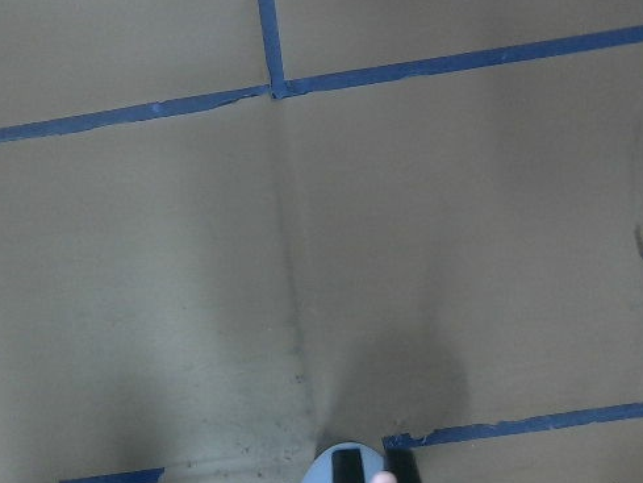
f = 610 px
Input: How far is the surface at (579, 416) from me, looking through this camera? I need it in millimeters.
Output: Approx. 392 mm.
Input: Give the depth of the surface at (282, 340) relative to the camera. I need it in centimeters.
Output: Approx. 39.8 cm.
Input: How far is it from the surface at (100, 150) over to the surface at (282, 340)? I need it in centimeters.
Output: Approx. 16.9 cm.
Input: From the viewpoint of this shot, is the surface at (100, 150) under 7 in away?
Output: No.
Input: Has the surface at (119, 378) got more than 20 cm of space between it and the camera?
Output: Yes.
